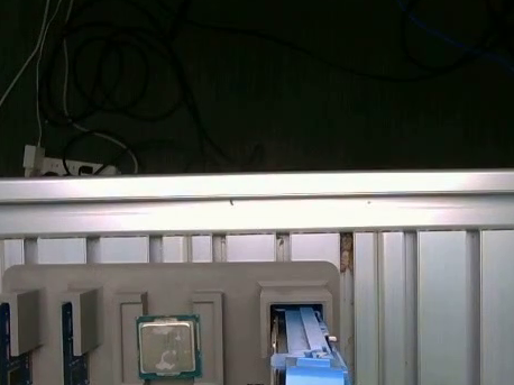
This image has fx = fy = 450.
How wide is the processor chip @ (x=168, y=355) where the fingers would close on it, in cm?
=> 3.5 cm
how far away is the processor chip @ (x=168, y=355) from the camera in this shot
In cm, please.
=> 25.7 cm
